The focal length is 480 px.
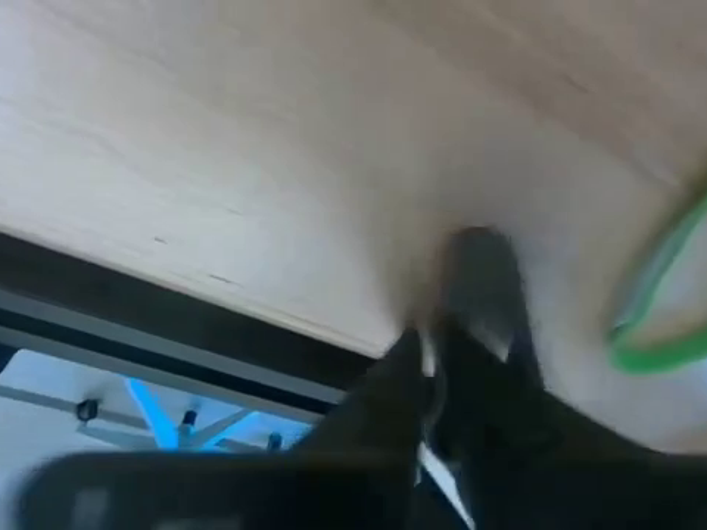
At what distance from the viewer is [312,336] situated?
0.104 meters

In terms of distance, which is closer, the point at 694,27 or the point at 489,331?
the point at 694,27

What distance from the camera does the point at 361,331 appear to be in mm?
103

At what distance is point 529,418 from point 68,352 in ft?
0.290

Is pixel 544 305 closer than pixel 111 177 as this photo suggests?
No

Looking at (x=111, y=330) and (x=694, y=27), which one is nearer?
(x=694, y=27)

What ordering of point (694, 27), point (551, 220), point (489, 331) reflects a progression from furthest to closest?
point (489, 331) > point (551, 220) > point (694, 27)

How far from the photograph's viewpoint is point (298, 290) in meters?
0.095

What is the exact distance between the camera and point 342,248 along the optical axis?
87 mm

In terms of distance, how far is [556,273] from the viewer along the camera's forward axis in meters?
0.091

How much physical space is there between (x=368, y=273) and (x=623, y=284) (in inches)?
2.04

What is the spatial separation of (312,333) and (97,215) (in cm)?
4.6

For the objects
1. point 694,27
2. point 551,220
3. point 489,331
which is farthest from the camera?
point 489,331

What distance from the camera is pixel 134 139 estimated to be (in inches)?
2.81

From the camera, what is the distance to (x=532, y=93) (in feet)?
0.215

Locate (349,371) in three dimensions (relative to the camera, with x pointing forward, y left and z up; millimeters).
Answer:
(106, 1, -24)

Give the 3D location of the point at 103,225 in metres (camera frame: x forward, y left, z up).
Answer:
(0.083, 0.042, 0.007)

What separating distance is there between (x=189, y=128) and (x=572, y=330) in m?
0.087

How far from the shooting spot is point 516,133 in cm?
7.1

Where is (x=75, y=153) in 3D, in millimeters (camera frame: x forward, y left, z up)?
(73, 41, 16)

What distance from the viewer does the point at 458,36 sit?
6.0cm

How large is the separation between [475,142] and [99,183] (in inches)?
2.31
